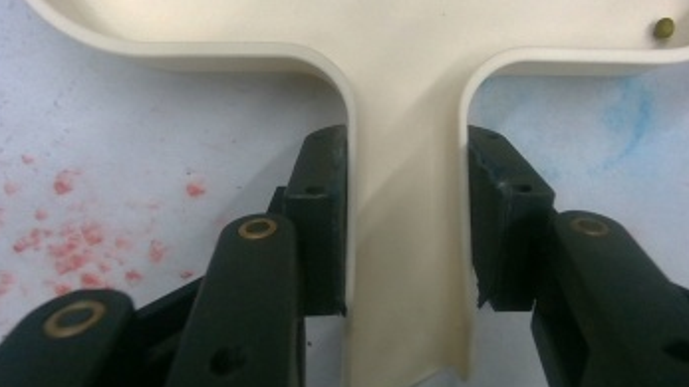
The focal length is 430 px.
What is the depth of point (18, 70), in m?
0.11
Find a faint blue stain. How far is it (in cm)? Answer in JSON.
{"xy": [628, 116], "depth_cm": 11.3}
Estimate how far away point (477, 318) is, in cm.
10.3
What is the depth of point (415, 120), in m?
0.10
